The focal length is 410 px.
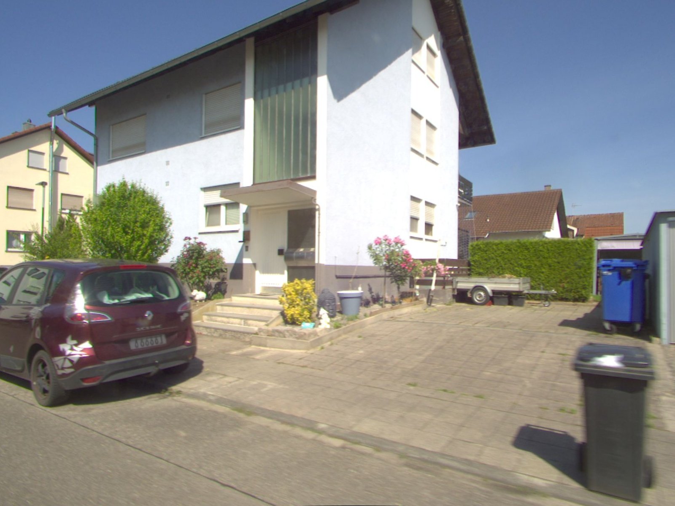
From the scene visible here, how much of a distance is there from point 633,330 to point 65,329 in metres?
9.20

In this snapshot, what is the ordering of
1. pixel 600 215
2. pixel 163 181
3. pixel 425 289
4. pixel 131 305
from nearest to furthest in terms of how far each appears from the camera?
pixel 131 305
pixel 425 289
pixel 163 181
pixel 600 215

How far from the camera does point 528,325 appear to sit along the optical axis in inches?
332

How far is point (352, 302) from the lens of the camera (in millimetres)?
8990

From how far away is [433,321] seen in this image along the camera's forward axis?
910 centimetres

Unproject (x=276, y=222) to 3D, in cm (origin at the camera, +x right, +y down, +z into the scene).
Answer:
(-158, -76, 1093)

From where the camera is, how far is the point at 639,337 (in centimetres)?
692

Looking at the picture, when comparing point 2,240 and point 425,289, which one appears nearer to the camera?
point 425,289

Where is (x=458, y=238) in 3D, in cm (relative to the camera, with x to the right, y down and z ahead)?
(508, -59, 1725)

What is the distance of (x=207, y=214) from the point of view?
42.6ft

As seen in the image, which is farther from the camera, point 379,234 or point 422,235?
point 422,235

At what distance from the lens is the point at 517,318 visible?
946cm

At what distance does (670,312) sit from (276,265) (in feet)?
26.9

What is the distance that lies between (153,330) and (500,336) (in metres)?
5.72

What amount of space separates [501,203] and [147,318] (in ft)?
99.7

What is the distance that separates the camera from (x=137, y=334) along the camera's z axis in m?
4.92

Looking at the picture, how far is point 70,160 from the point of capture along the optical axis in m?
30.6

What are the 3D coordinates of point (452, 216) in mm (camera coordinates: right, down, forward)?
(4680, -1428, 16683)

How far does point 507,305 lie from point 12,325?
11.4 meters

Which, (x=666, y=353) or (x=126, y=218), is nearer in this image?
(x=666, y=353)

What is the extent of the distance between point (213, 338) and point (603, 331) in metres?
7.60

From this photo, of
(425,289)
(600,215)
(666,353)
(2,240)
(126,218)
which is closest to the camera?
(666,353)

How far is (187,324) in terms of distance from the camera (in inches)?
217
